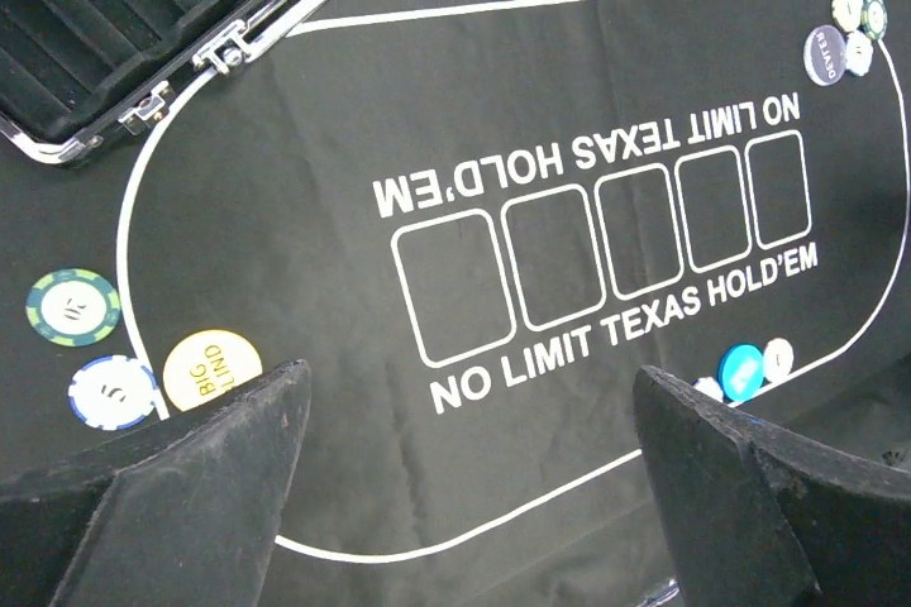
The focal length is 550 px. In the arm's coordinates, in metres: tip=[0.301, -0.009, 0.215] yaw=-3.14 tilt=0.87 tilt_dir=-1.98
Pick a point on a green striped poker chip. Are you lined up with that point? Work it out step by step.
Green striped poker chip: at (71, 302)
Where the gripper would land if lowered straight down: (328, 308)
Gap right in the image ≈ -0.130 m
Gap up in the image ≈ 0.007 m
Image right, in the arm's axes = (cos(yaw), sin(yaw)) = (cos(-3.14), sin(-3.14)) = (-1.000, -0.002)
Image up, in the arm's axes = (-sin(yaw), cos(yaw)) = (0.002, -1.000)
Move = gap right · image right + gap up · image up = -0.130 · (-1.000, -0.002) + 0.007 · (0.002, -1.000) = (0.130, -0.007) m
Goal = tip + move = (0.301, -0.009) + (0.130, -0.007) = (0.431, -0.016) m
Length of the move = √(0.130² + (-0.007)²) = 0.130 m
Lined up (within 0.02 m)? 0.130 ≥ 0.02, so no
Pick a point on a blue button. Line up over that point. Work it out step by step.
Blue button: at (742, 363)
Where the gripper would land if lowered straight down: (328, 308)
Gap right in the image ≈ 0.345 m
Gap up in the image ≈ -0.061 m
Image right, in the arm's axes = (cos(yaw), sin(yaw)) = (cos(-3.14), sin(-3.14)) = (-1.000, -0.002)
Image up, in the arm's axes = (-sin(yaw), cos(yaw)) = (0.002, -1.000)
Move = gap right · image right + gap up · image up = 0.345 · (-1.000, -0.002) + (-0.061) · (0.002, -1.000) = (-0.345, 0.060) m
Goal = tip + move = (0.301, -0.009) + (-0.345, 0.060) = (-0.044, 0.051) m
Length of the move = √((-0.345)² + 0.060²) = 0.350 m
Lined up before the move (within 0.02 m)? 0.350 ≥ 0.02, so no
